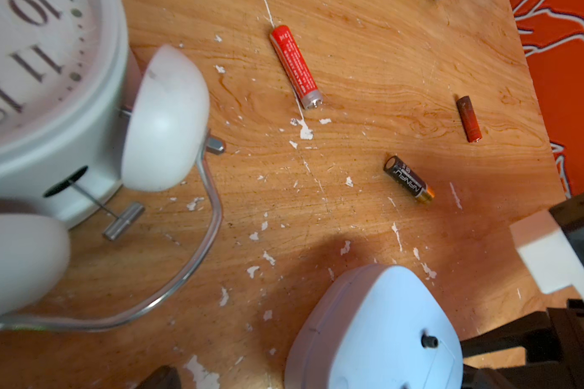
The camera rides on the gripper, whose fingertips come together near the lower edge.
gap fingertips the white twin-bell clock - 5 in
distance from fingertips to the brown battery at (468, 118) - 12 in
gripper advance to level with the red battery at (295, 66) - 5 in
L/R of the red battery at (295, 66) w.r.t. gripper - left
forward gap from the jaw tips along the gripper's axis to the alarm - 1 in
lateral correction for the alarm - right
